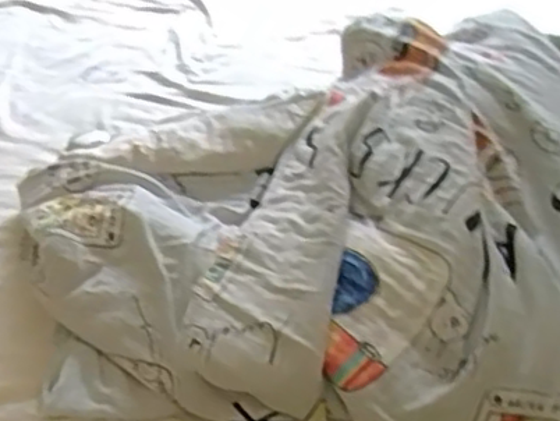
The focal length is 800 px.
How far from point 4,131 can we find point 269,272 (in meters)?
0.639

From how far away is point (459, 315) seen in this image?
76.9cm

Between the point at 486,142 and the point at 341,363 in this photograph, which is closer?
the point at 341,363

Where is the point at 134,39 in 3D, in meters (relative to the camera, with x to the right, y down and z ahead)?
(-0.265, -0.310, 1.520)

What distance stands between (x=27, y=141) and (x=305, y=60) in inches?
19.36

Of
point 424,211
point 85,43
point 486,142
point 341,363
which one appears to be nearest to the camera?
point 341,363

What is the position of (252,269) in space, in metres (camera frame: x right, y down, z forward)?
(-0.029, 0.065, 0.872)

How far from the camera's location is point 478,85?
103.2 centimetres

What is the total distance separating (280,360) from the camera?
2.584ft

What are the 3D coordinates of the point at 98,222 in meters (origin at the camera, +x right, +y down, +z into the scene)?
(-0.211, 0.015, 0.947)

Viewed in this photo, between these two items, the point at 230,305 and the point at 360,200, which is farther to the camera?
the point at 360,200

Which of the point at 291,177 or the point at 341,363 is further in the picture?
the point at 291,177

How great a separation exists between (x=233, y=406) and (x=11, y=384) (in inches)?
10.13

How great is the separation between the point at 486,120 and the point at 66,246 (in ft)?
1.740

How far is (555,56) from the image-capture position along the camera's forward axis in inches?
42.23

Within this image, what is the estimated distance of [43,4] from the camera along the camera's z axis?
162.9 centimetres

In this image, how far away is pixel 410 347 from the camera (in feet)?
2.562

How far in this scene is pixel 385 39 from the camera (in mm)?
1127

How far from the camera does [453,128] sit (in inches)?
37.25

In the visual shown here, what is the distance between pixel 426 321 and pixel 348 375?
3.75 inches

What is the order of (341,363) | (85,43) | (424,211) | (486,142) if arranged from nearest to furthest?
(341,363), (424,211), (486,142), (85,43)

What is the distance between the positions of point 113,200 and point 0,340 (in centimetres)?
21.0

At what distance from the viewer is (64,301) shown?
90.6 centimetres
